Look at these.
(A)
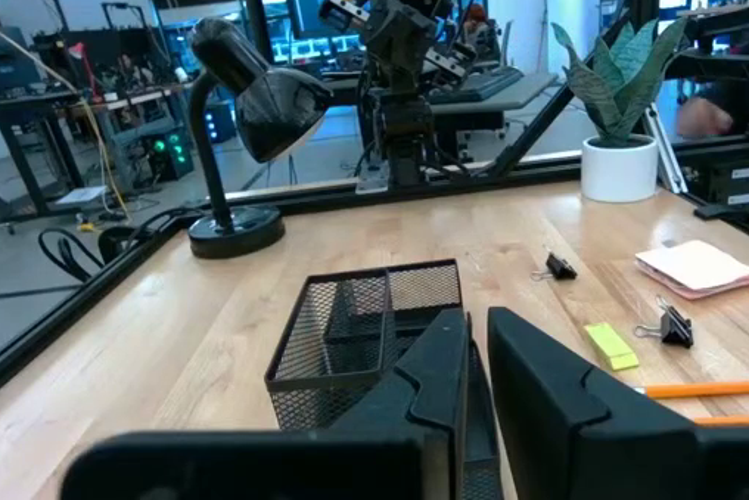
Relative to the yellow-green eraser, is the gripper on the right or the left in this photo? Left.
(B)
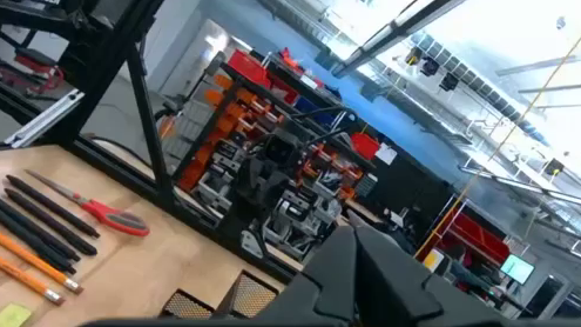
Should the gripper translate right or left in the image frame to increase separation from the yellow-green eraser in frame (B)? Right.
